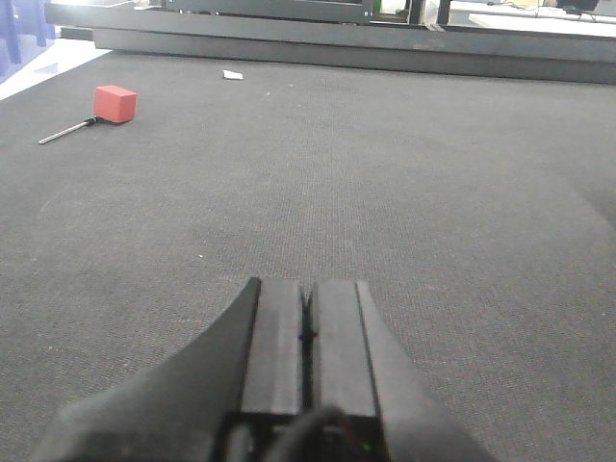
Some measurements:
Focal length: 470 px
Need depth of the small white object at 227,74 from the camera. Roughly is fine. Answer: That's 34 inches.
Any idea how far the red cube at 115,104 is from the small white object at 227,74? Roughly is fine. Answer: Around 12 inches.
